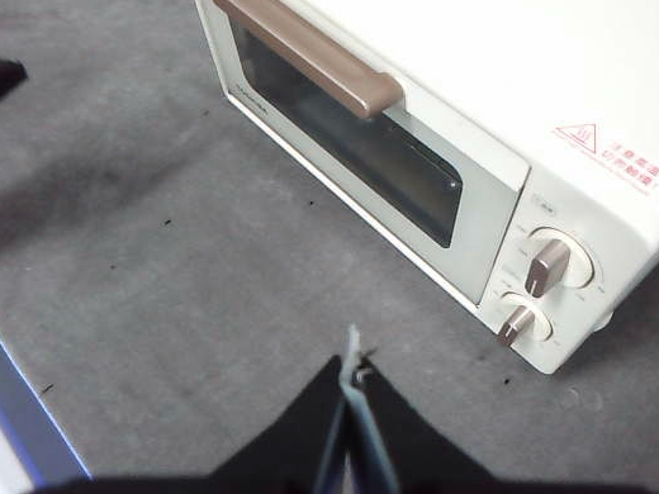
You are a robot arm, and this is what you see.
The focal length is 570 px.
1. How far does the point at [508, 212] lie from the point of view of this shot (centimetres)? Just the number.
29.3
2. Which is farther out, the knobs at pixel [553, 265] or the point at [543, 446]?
point at [543, 446]
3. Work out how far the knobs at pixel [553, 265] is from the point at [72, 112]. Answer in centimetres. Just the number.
47.6
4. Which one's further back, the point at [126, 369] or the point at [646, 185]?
point at [126, 369]
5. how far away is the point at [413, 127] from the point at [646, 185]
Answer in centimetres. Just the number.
12.0
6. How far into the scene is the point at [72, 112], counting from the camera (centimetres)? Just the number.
56.0
